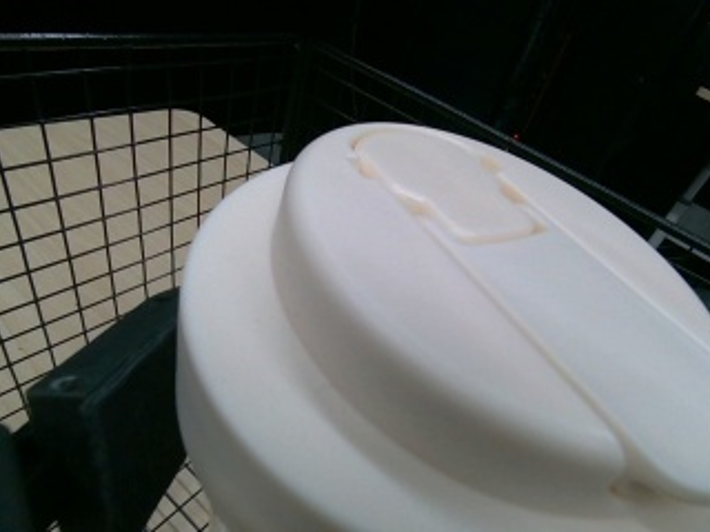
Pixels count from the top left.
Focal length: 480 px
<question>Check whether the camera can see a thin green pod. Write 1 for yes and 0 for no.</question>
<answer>0</answer>
